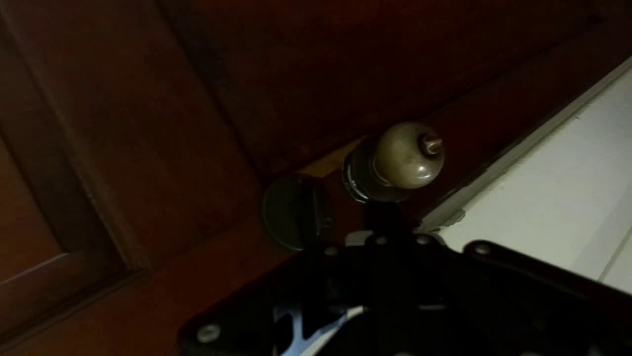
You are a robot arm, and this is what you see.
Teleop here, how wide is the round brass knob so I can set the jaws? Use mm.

Around 51 mm, I'd say.

